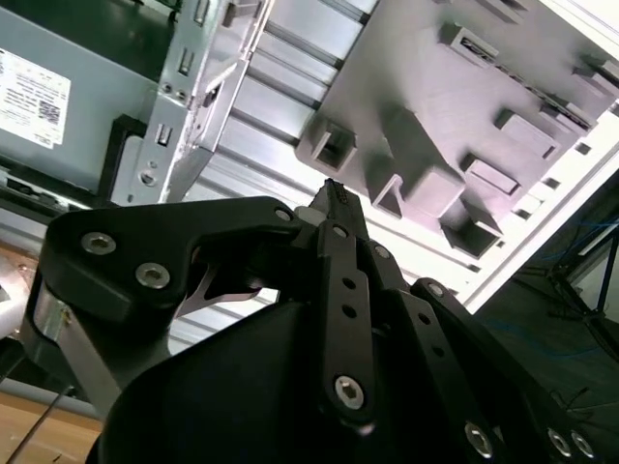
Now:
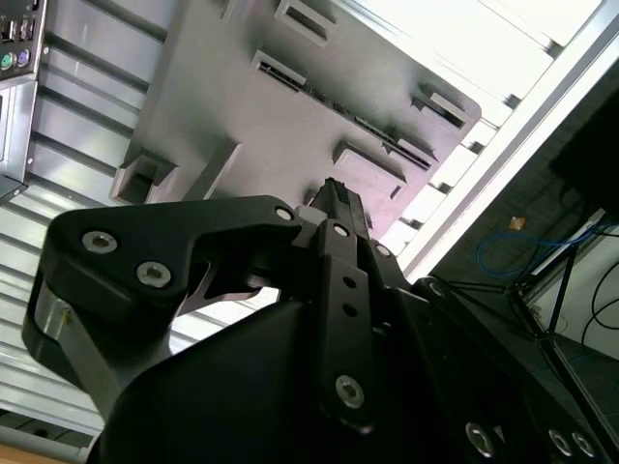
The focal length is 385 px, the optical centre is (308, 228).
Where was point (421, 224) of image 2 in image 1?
[558, 183]
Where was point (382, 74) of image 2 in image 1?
[552, 48]
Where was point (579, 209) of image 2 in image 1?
out of view
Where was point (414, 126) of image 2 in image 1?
[572, 93]
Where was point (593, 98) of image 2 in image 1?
out of view
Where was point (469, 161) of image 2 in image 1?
[612, 124]
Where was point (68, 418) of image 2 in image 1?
hidden
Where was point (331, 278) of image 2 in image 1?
on the gripper
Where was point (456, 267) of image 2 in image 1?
hidden
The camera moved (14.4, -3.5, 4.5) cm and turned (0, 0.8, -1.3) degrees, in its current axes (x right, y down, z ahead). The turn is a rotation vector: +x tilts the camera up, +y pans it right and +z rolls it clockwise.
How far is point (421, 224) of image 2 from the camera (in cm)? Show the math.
In image 1: (558, 183)
Lens distortion: small
With the camera's turn undone = (558, 183) rotated by (0, -0.8, 1.3) degrees = (551, 189)
Shift in x = 551 - 421 = 130 px
Pixels from centre = 551 - 308 = 243 px
Depth = (focal length × move right - pixels from centre × move ahead) / shift = (385 × 14.4 - 243 × 4.5) / 130 = (5544 - 1093.5) / 130 = 4450.5 / 130 = 34.2 cm
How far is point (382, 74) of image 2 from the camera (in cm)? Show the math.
In image 1: (552, 48)
Lens distortion: small
With the camera's turn undone = (552, 48) rotated by (0, -0.8, 1.3) degrees = (548, 55)
Shift in x = 548 - 382 = 166 px
Pixels from centre = 548 - 308 = 240 px
Depth = (focal length × move right - pixels from centre × move ahead) / shift = (385 × 14.4 - 240 × 4.5) / 166 = (5544 - 1080) / 166 = 4464 / 166 = 26.9 cm
